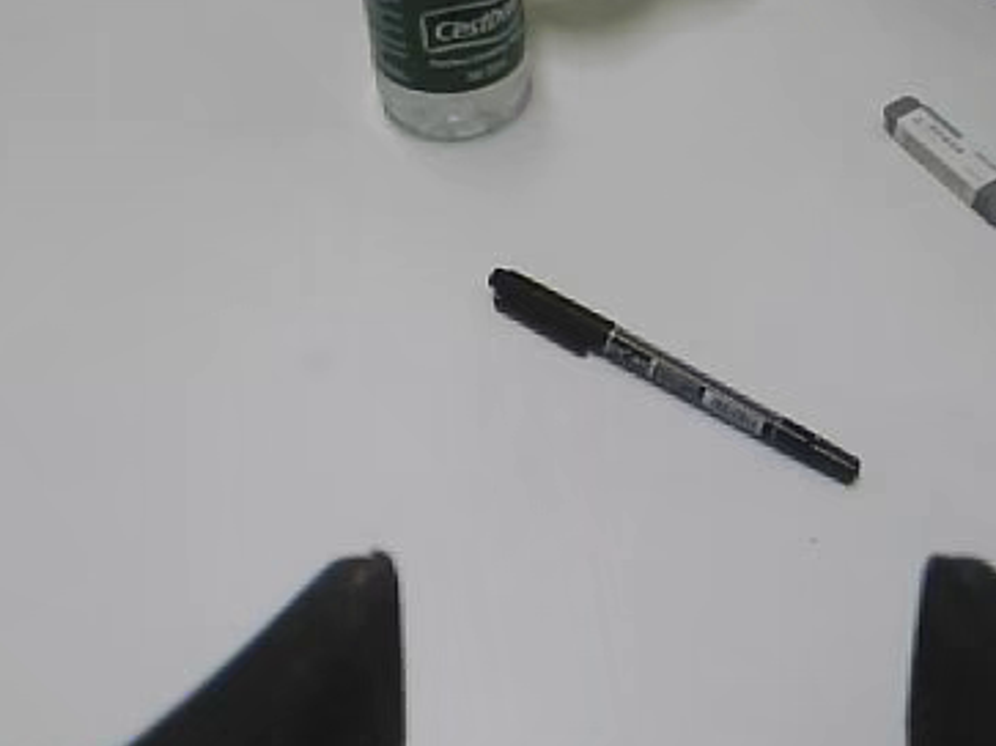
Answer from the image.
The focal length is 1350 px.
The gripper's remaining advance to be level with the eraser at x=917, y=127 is 40.0 cm.
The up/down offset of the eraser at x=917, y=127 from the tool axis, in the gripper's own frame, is 5.3 cm down.
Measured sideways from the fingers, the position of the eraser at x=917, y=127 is 10.7 cm right.
